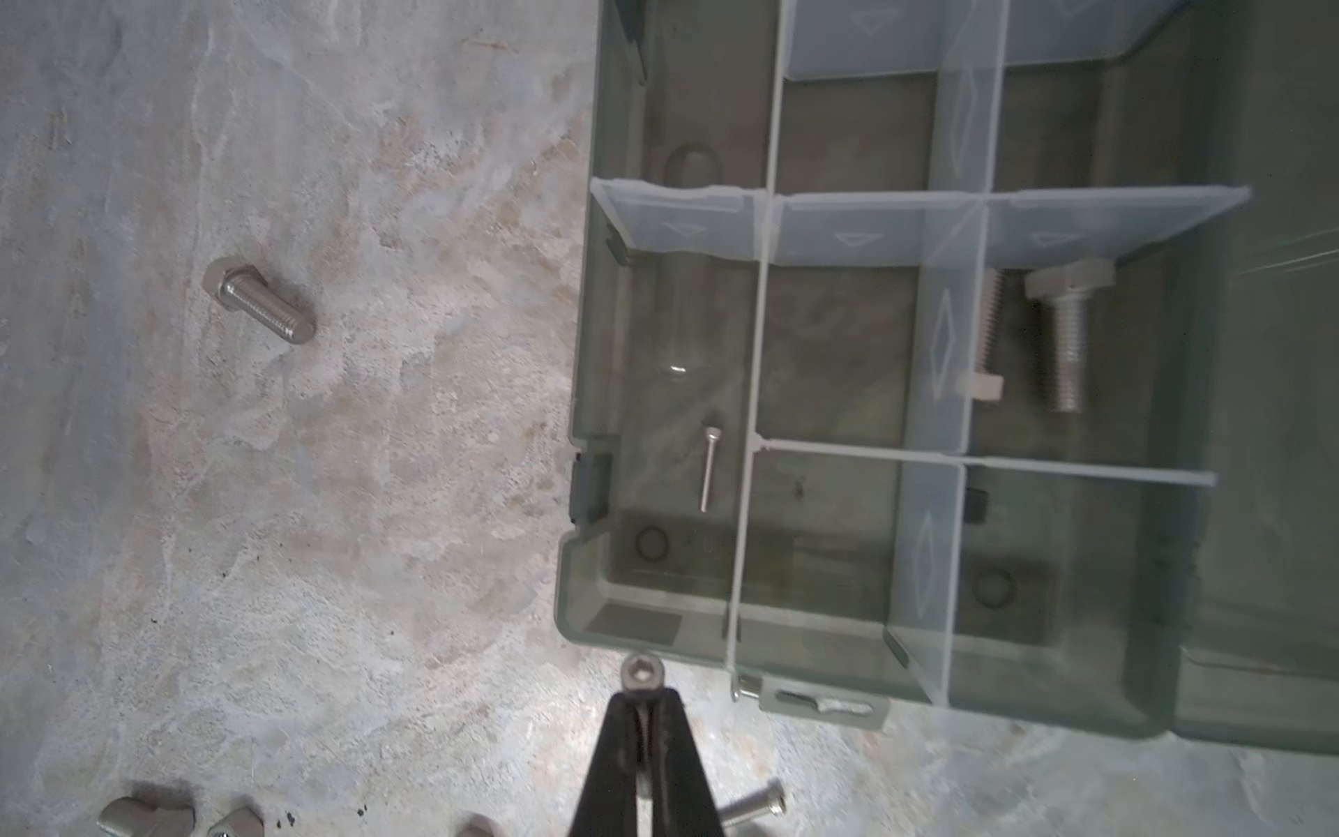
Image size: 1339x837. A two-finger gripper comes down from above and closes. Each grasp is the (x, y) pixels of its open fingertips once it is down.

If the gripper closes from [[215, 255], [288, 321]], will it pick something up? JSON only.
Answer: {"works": false, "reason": "finger_hits_object"}

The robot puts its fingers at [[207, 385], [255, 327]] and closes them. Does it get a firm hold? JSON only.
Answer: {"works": false, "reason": "finger_hits_object"}

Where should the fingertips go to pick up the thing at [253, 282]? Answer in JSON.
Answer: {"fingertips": [[241, 338], [288, 270]]}

